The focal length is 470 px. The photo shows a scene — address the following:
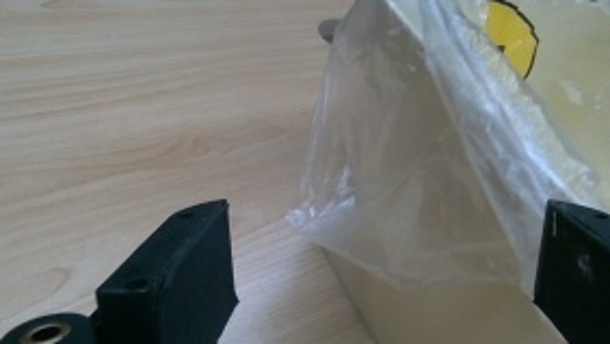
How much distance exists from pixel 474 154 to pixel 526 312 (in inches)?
2.10

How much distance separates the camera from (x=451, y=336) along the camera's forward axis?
0.570 feet

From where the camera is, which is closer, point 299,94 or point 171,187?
point 171,187

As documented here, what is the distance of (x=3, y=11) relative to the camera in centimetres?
34.8

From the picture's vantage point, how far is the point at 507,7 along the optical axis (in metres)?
0.222

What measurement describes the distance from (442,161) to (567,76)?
0.160 meters

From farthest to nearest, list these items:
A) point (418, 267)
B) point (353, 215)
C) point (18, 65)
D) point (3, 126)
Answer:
1. point (18, 65)
2. point (3, 126)
3. point (353, 215)
4. point (418, 267)

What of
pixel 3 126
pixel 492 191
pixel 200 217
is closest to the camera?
pixel 200 217

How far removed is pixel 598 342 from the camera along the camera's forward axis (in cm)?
7.5

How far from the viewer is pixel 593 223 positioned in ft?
0.265

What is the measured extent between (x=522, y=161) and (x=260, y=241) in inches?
6.62

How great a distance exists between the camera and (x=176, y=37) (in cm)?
36.9

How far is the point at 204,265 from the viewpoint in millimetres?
86

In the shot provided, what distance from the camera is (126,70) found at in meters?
0.332

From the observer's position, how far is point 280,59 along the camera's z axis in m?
0.379

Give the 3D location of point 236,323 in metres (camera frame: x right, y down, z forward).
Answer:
(-0.033, 0.073, 0.225)

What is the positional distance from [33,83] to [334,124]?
0.711ft

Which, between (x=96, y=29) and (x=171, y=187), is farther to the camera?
(x=96, y=29)

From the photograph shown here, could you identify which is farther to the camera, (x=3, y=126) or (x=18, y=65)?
(x=18, y=65)

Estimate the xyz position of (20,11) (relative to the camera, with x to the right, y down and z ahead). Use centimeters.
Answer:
(-19.8, -11.1, 35.2)

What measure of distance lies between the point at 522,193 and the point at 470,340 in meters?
0.081

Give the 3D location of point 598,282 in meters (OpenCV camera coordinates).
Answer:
(0.050, 0.019, 0.075)

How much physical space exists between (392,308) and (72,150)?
7.83 inches
